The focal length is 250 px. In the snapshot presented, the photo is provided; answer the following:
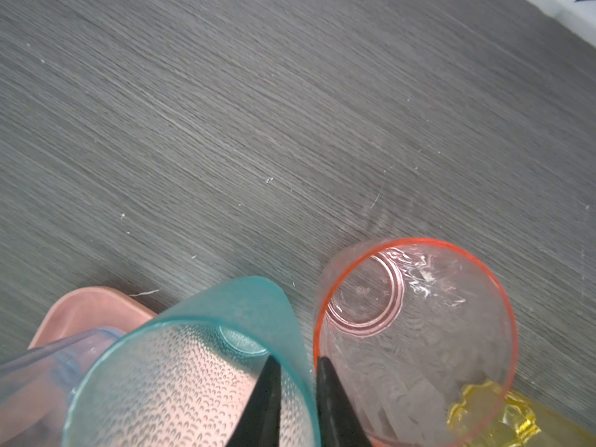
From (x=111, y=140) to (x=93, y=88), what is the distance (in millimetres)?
38

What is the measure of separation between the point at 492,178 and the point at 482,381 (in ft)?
0.48

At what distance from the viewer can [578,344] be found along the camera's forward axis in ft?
0.63

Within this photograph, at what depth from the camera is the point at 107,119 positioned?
0.614ft

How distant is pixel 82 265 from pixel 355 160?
0.713 feet

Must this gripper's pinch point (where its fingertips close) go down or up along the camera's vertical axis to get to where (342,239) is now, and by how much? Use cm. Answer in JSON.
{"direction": "up", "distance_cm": 3.9}

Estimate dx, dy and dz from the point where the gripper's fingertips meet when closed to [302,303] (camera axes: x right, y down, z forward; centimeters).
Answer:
(0.4, 0.6, 9.6)

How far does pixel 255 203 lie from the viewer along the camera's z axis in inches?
7.45

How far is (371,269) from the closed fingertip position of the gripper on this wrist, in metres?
0.11

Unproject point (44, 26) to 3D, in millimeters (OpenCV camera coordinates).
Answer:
(-186, -136, 186)

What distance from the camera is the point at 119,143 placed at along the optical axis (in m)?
0.19

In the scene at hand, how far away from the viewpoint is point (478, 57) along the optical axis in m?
0.19

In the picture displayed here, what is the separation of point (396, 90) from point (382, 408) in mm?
228

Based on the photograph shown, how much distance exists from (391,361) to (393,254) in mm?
77

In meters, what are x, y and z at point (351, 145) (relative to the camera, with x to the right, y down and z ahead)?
(0.040, -0.055, 0.190)

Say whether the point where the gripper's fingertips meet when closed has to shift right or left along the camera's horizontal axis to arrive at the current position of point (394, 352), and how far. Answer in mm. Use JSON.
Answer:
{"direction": "right", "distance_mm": 74}

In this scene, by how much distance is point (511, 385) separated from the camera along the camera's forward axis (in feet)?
0.63

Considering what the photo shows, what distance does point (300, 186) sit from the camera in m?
0.19

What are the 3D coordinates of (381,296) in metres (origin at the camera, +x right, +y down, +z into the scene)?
(0.064, 0.052, 0.190)

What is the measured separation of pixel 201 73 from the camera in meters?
0.19

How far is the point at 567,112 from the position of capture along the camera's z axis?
19.2 centimetres

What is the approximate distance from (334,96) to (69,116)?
0.20 metres
